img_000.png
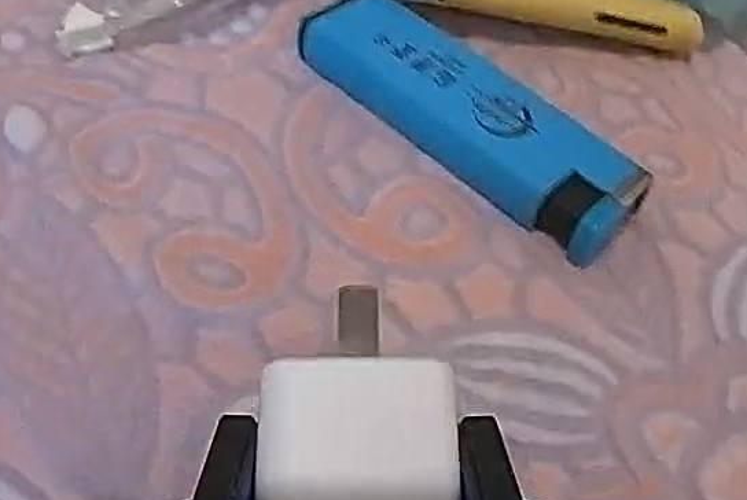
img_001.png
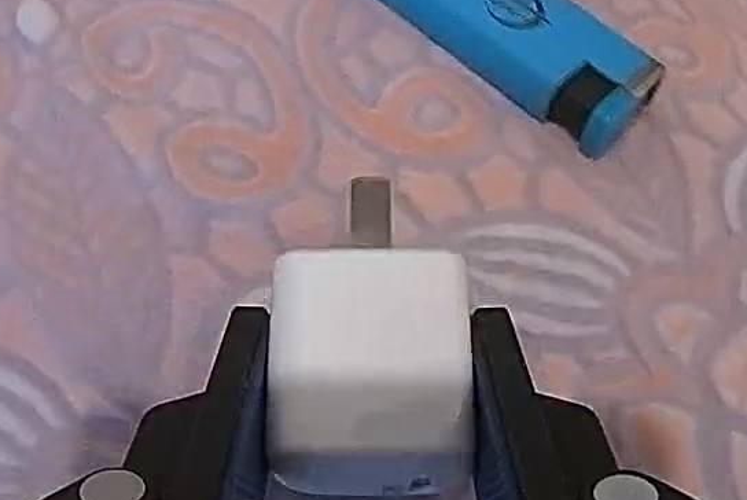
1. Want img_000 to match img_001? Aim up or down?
Down
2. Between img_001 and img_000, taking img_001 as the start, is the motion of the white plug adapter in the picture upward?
No
